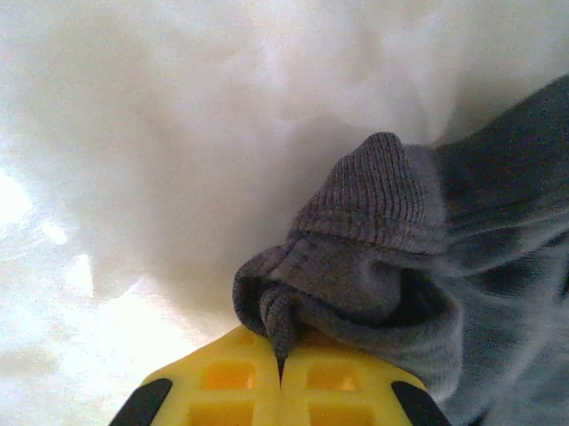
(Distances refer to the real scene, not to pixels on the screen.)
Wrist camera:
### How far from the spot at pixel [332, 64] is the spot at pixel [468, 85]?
~39 mm

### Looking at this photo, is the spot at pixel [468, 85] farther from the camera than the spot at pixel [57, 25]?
yes

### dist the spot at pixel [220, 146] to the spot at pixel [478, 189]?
~69 mm

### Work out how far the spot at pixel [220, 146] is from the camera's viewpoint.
~81 mm

